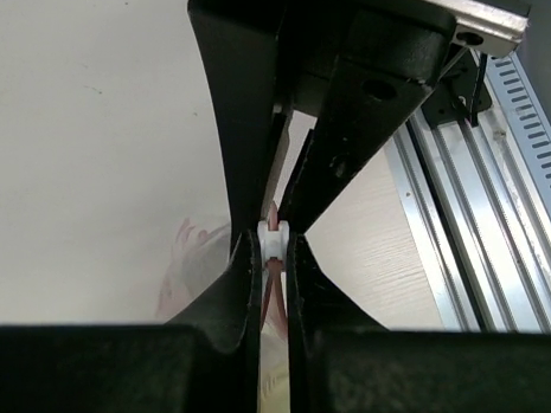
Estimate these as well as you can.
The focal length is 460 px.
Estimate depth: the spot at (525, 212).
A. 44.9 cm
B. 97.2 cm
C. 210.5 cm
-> A.
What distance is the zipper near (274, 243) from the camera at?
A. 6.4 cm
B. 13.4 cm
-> B.
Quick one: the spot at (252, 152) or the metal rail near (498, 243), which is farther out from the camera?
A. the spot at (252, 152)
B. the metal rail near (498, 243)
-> B.
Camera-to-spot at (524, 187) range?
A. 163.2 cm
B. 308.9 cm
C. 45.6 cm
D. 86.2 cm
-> C.
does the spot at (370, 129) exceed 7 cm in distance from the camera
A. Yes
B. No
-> A.
